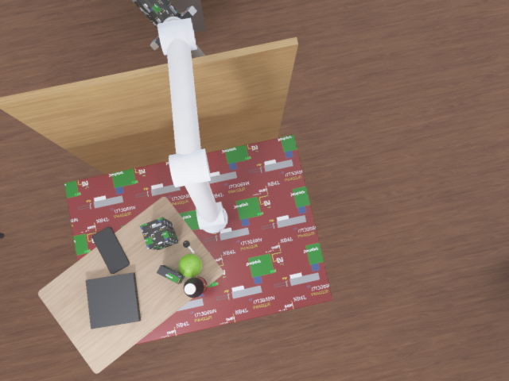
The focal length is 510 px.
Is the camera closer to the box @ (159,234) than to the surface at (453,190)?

Yep.

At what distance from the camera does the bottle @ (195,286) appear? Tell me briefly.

About 1.44 meters from the camera.

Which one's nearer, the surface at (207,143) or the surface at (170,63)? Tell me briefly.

The surface at (170,63), it seems.

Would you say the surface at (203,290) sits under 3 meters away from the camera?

Yep.

